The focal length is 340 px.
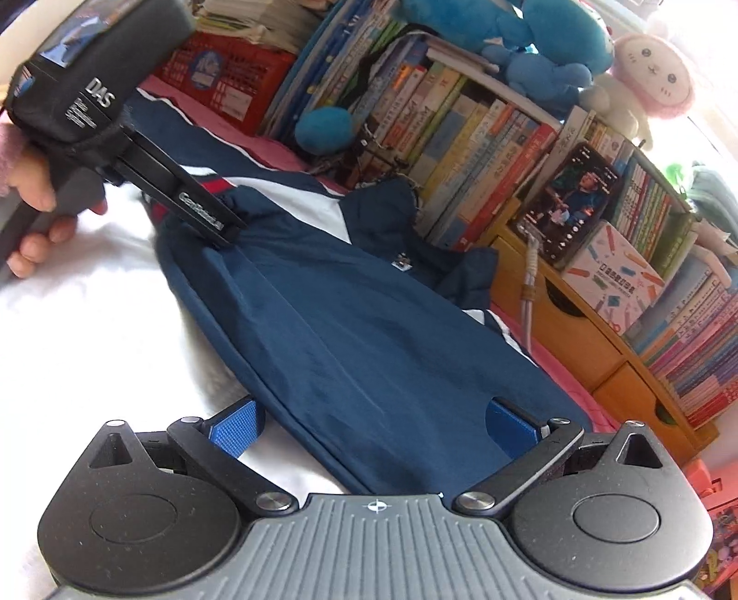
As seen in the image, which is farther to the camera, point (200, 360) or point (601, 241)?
point (601, 241)

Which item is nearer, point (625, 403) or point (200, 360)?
point (200, 360)

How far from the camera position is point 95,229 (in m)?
0.146

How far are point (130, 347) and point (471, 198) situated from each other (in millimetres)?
406

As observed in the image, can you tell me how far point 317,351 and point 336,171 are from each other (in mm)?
325

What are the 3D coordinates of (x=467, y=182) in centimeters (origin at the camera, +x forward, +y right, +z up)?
(41.2, 11.7, 17.5)

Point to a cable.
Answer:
[529,271]

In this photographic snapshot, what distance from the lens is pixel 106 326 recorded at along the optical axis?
4.57 inches

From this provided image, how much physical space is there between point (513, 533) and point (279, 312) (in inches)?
6.01

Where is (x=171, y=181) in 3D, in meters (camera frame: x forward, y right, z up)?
(0.130, -0.094, 0.063)

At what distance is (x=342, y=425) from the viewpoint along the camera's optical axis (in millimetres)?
150

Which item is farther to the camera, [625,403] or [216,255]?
[625,403]

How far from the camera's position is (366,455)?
14.7 cm

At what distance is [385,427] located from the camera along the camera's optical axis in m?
0.164

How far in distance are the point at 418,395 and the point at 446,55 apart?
0.413m

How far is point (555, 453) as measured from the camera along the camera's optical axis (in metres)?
0.072

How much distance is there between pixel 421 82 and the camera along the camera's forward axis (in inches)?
14.83

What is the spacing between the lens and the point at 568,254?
38.1cm
